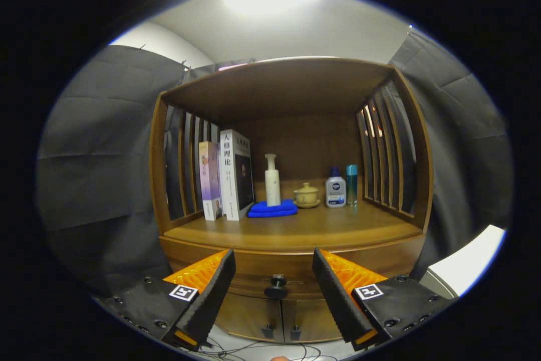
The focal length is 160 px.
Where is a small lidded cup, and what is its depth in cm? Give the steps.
Pixel: (306, 195)
Opposite edges: (294, 195), (319, 195)
Size in the image = 319 - 294 = 25 px
Actual size ≈ 7.6 cm
Distance = focal length * actual size / size in the image = 160 * 7.6 / 25 = 48.6 cm
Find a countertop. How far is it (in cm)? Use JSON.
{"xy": [292, 228], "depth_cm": 33.5}
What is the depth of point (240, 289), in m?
0.247
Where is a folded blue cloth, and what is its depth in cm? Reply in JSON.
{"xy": [272, 209], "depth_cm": 43.5}
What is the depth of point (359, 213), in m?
0.384
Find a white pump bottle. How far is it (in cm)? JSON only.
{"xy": [272, 181], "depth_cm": 49.1}
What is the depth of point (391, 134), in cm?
31.6
